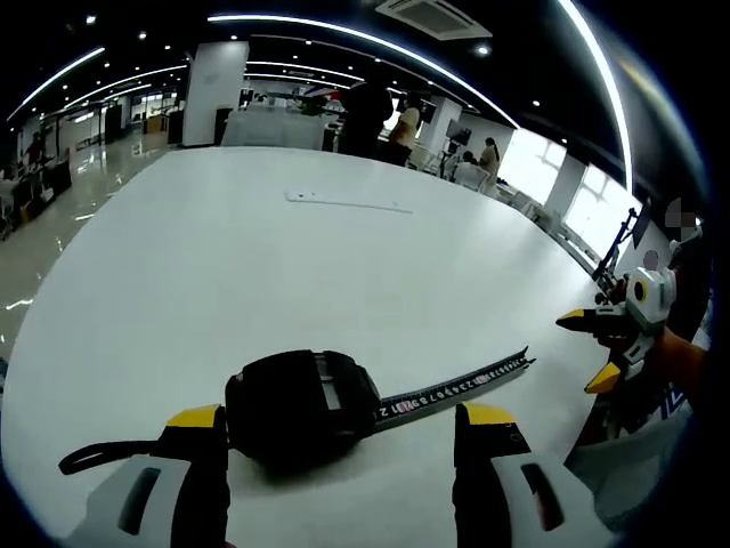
What distance separates the point at (402, 357) from the point at (222, 344) in m? Return JSON.
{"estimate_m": 0.167}
Distance of the point at (222, 344) from the lens in m? Return JSON.
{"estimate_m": 0.186}
Could you estimate how far the point at (162, 196) is from the camera in m? Return JSON.
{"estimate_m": 0.348}
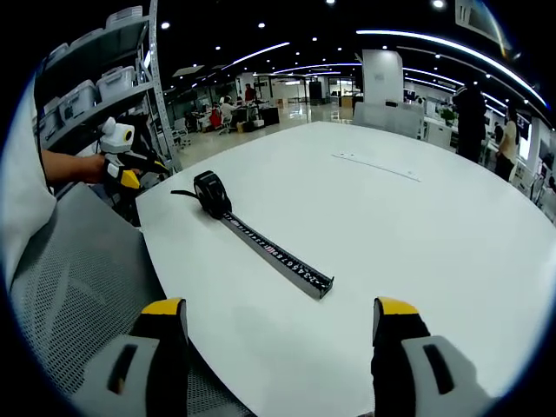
What distance separates the point at (239, 75) from the point at (306, 209) in m? Return JSON.
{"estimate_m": 6.747}
Distance of the point at (261, 202) from the lens in m? Return JSON.
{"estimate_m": 0.380}
Could you estimate how far the point at (239, 75) is from the camera in m? Return JSON.
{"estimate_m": 4.834}
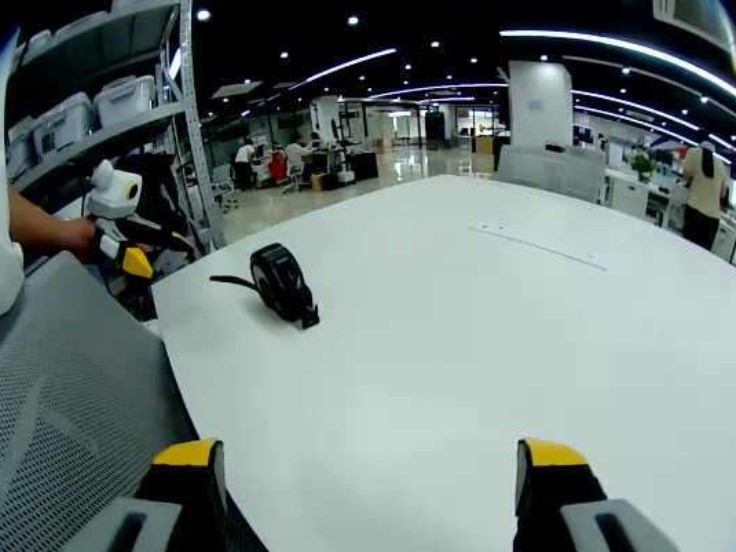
What distance separates the point at (589, 364) from the point at (439, 99) in m? Return JSON.
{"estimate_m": 7.061}
Distance of the point at (337, 267) from the lens in m? Return JSON.
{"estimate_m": 0.468}
Could you estimate how far the point at (334, 307) is from the camera in m? Return JSON.
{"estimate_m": 0.365}
